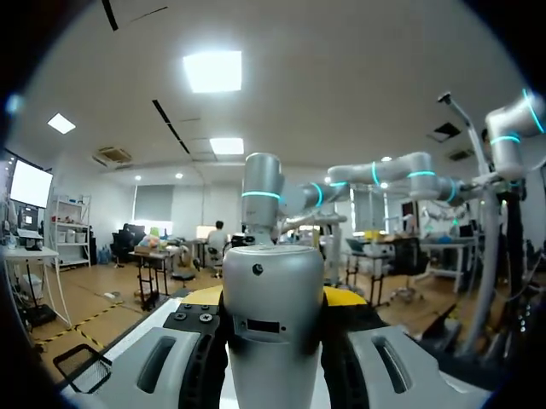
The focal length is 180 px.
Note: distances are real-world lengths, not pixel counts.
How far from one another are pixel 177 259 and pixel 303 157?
3384 mm

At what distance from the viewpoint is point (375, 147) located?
10.242ft

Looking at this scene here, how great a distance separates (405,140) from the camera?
262.9 centimetres

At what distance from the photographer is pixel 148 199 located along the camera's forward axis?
4.268 meters

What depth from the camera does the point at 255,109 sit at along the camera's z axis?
7.211 feet

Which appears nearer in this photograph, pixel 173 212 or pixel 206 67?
pixel 206 67

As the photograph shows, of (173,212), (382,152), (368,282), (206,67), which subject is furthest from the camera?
(173,212)

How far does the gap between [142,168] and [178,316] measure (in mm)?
4779

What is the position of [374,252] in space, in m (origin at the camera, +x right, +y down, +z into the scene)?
(1.276, 0.551, 2.076)

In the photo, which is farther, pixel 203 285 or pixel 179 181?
pixel 179 181

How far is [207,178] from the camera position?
15.107ft

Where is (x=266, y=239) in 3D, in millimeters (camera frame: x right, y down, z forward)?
(-26, 72, 441)

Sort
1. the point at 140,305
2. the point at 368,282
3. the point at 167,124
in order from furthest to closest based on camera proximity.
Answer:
the point at 368,282, the point at 167,124, the point at 140,305

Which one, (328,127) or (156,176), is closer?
(328,127)

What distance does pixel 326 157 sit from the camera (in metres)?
3.711

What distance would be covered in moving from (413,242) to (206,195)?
4868mm

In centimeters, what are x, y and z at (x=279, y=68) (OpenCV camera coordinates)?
(2.3, -150.5, 147.9)

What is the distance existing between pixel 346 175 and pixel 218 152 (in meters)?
3.150

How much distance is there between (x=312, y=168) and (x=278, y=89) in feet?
8.722

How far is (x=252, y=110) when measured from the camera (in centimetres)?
220.9

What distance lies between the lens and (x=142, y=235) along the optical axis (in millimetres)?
3947

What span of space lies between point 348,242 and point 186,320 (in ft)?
9.003

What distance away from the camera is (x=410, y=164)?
532 mm
